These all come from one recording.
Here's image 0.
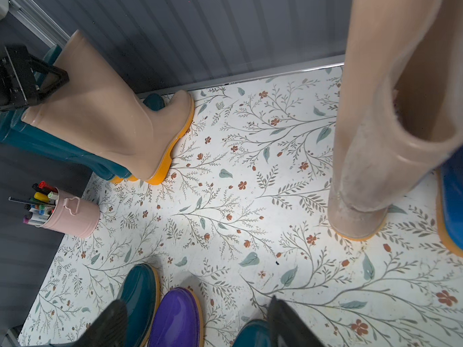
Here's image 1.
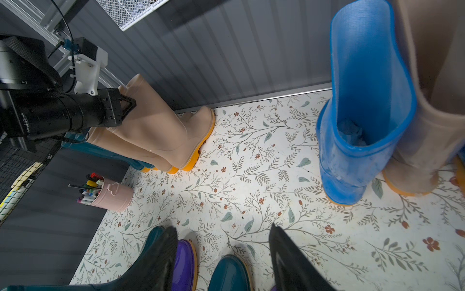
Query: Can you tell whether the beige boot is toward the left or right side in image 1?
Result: left
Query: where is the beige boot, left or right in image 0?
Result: left
